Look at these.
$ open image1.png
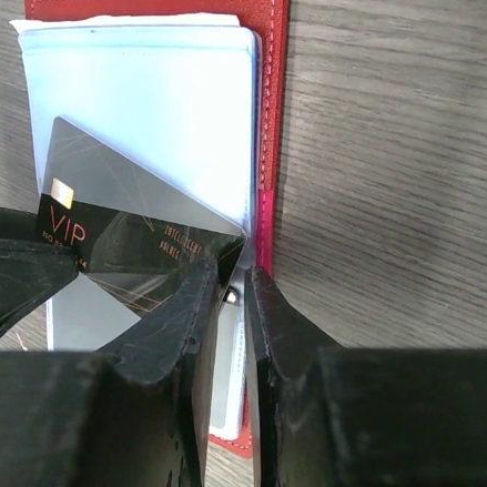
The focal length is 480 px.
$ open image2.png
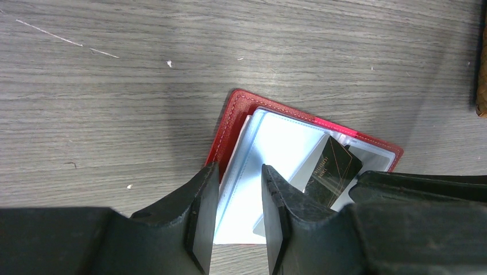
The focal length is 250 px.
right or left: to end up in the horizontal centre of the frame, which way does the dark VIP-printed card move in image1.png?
Right.
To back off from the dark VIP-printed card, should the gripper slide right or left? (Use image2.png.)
Left.
